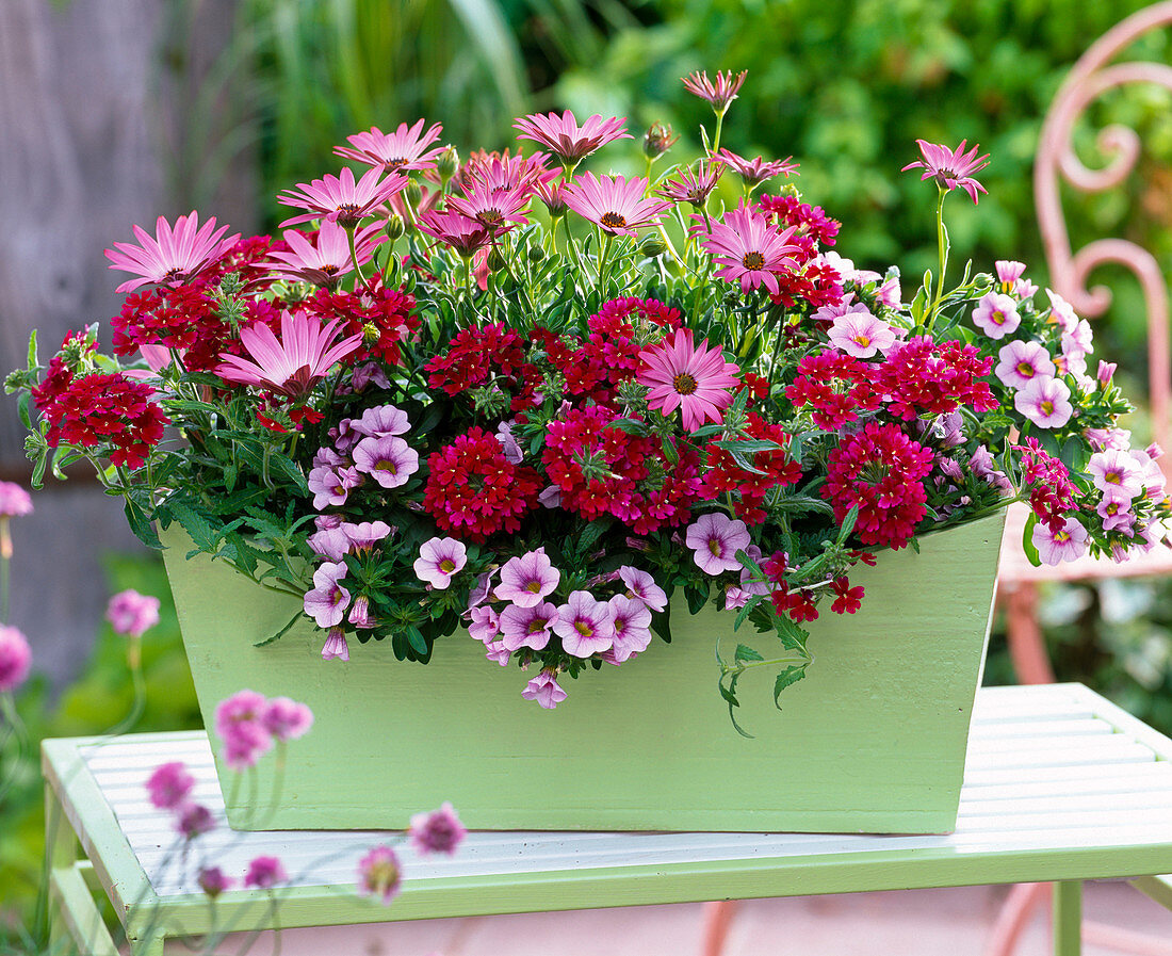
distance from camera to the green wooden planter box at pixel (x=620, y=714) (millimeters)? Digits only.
1038

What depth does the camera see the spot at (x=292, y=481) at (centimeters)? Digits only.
102.1

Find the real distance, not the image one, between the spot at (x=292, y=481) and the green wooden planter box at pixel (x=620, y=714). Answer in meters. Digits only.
0.234

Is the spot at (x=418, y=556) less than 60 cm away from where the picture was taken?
no

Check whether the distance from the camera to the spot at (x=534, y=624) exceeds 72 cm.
yes

